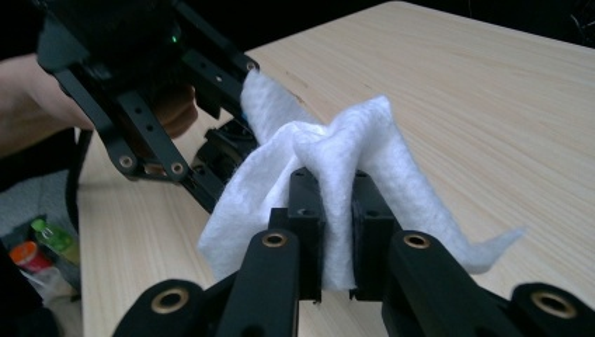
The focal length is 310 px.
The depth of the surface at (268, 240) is 6.8 centimeters.
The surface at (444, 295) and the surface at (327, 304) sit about 16.2 centimeters from each other.
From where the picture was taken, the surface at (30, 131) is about 22.6 centimeters away.
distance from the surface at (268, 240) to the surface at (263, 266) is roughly 1.0 centimeters
